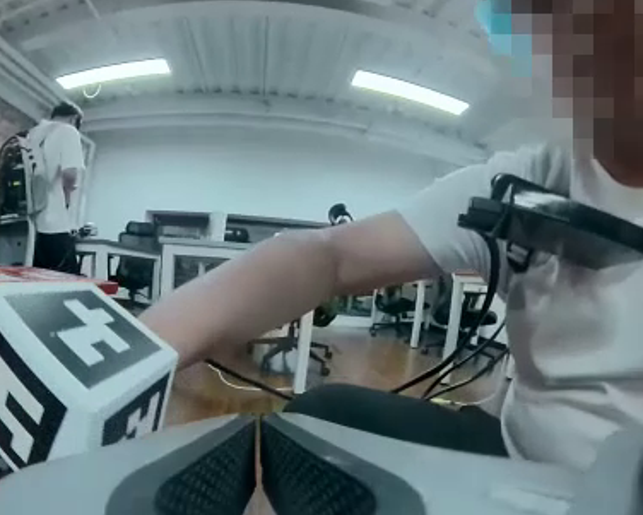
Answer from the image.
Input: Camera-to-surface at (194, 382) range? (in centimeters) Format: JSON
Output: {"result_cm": 97}
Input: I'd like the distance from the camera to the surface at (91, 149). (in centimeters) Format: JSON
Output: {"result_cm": 219}
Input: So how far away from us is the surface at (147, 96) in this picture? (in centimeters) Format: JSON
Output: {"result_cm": 226}
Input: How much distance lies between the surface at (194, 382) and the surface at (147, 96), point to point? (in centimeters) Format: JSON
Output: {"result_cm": 300}
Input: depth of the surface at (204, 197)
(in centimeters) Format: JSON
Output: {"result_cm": 269}
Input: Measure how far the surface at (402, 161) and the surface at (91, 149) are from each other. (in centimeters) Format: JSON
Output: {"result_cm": 373}
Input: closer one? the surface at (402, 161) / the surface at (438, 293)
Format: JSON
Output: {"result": "surface at (438, 293)"}
